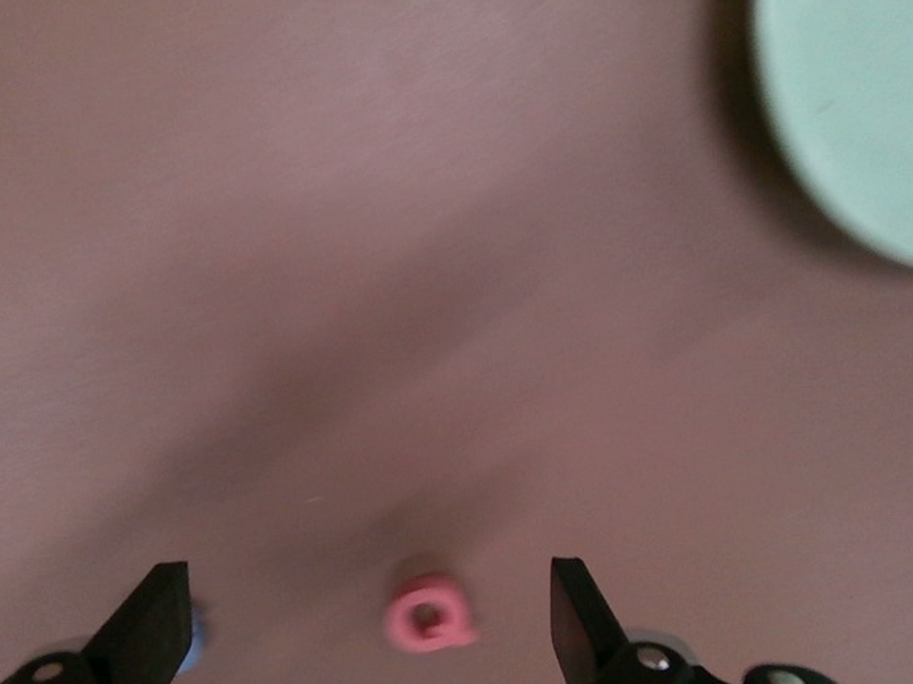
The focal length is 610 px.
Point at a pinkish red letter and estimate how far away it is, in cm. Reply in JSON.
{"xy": [434, 615], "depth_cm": 26.5}
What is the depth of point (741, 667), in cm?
28.7
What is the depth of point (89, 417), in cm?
23.4
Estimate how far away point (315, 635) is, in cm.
26.5
